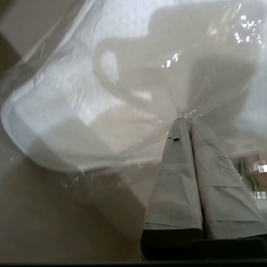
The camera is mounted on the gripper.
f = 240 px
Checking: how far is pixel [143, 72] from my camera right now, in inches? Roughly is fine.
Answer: 7 in from the camera.
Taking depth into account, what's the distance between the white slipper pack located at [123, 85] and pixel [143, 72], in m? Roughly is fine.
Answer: 0.02 m or so.
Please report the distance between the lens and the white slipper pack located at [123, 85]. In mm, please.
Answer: I'd say 199 mm.
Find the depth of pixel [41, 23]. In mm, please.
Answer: Pixel [41, 23] sits about 219 mm away.
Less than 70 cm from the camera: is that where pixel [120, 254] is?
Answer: Yes.
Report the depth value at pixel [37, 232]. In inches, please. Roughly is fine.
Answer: It's roughly 10 in from the lens.
